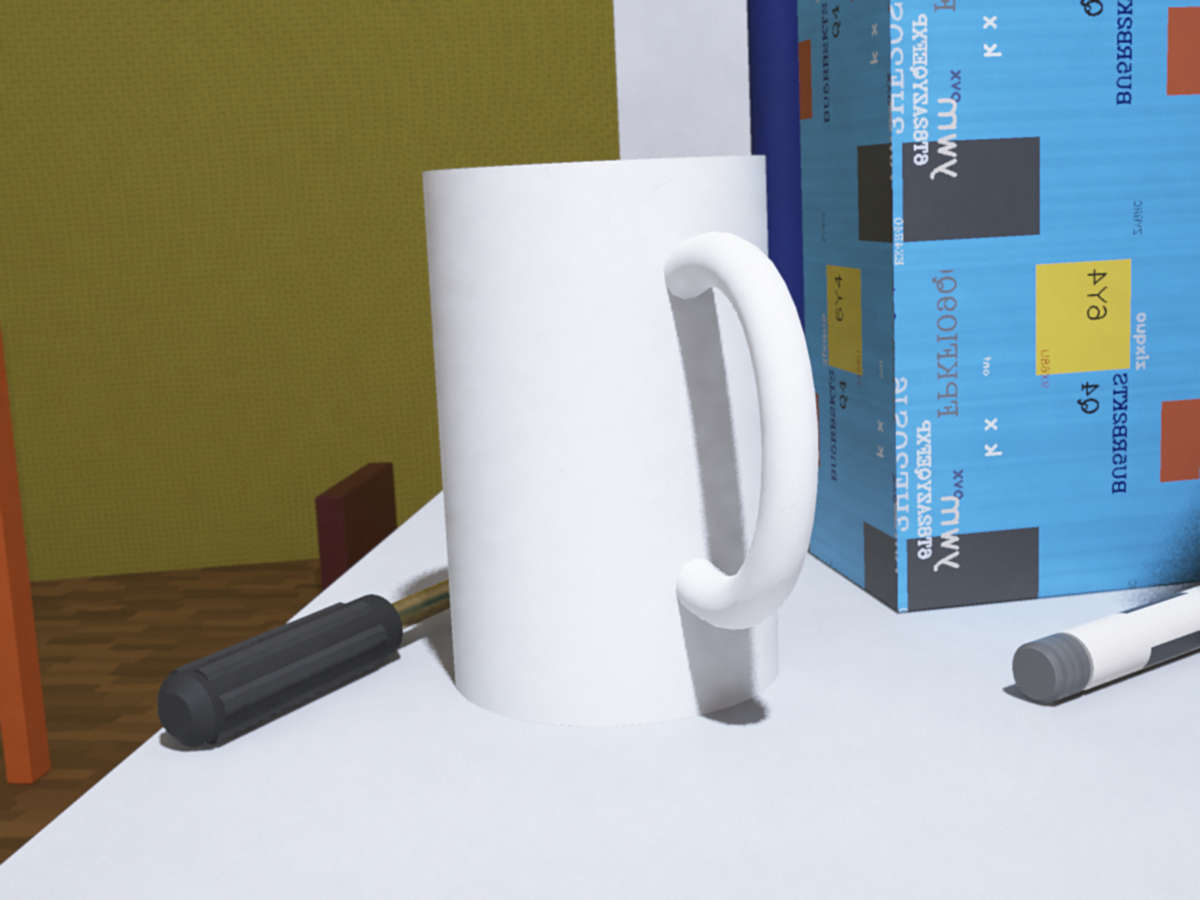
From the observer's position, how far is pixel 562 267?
11.19 inches

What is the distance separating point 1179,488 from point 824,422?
0.292 ft

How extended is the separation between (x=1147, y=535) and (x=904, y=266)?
0.303ft

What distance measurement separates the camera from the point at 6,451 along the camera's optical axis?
1.953 metres

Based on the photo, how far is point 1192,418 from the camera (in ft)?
1.218

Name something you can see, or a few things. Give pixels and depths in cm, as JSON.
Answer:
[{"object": "screwdriver", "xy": [288, 665], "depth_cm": 31.1}]

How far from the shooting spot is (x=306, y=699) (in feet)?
1.050

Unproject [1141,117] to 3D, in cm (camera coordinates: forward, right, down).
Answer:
(35.6, 12.5, -7.7)

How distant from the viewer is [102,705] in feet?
7.571

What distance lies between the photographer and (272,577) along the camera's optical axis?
3037 mm

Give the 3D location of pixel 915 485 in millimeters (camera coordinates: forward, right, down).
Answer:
(360, 74, 8)

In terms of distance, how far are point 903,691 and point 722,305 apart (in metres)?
0.087

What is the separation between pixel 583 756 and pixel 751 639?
4.6 cm

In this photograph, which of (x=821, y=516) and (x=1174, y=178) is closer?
(x=1174, y=178)

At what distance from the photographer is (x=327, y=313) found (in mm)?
3100

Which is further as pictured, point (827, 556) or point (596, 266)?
point (827, 556)

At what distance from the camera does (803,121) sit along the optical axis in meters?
0.403

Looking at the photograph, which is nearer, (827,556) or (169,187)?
(827,556)
